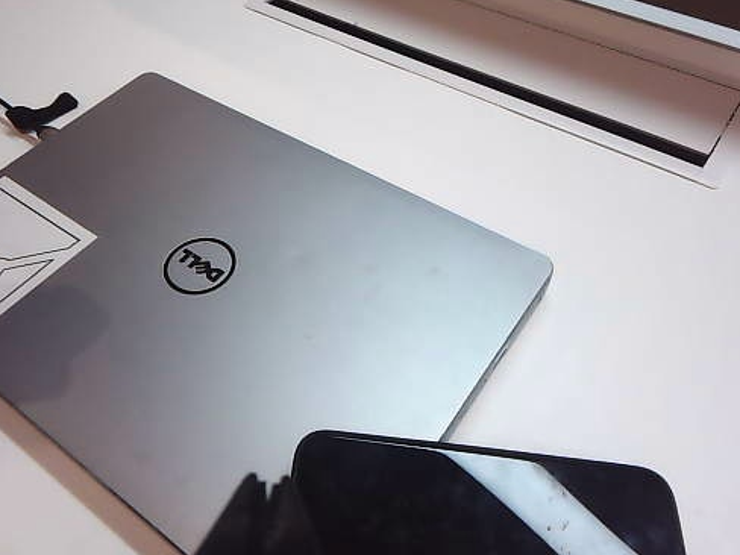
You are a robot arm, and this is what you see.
To reach the phone seen at (493, 522), the hand has to go right.
In the gripper's camera frame, the direction toward the phone seen at (493, 522) is down.
Depth-wise, along the approach, the phone seen at (493, 522) lies in front of the fingers by 12 cm.
